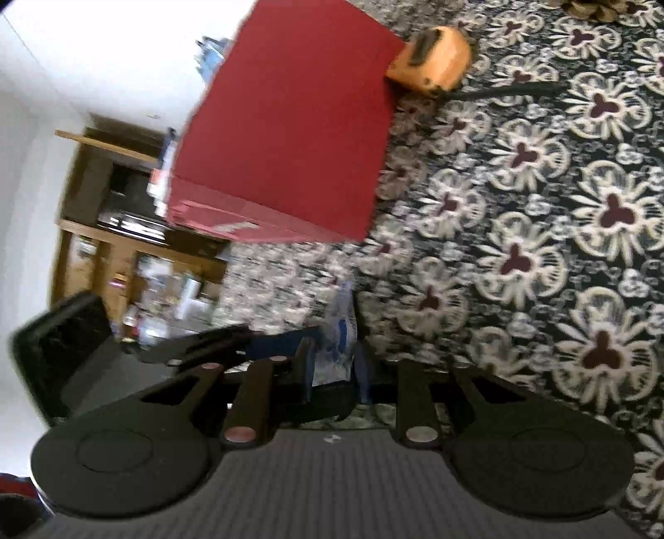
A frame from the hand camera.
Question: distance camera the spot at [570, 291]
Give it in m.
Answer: about 0.089 m

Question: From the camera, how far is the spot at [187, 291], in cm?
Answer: about 229.4 cm

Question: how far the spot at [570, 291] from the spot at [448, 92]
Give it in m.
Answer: about 0.142 m

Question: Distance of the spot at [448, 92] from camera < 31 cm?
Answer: yes

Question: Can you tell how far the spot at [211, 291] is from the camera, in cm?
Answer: about 234.6 cm

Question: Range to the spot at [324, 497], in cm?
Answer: about 4.1 cm

